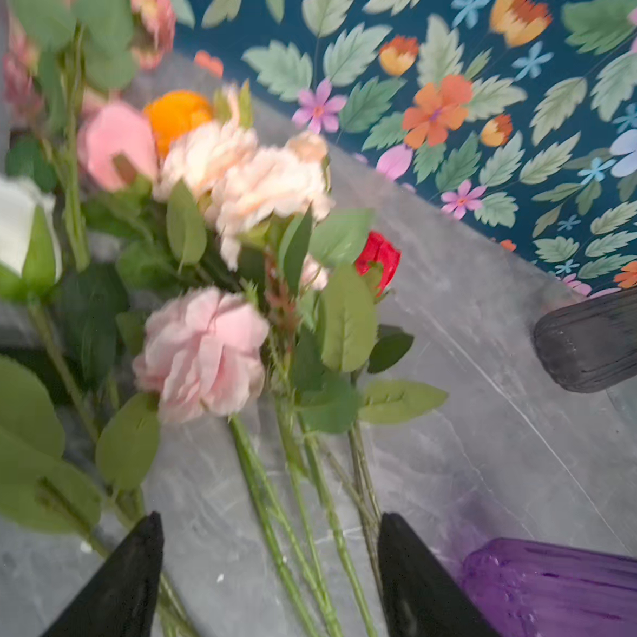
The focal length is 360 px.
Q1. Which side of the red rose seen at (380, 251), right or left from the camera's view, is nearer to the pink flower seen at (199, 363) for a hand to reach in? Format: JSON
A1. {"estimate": "left"}

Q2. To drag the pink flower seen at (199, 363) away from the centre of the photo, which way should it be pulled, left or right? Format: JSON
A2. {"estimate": "left"}

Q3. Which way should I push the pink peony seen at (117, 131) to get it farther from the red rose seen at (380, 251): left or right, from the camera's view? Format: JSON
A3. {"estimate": "left"}

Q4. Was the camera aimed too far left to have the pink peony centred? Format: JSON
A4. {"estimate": "no"}

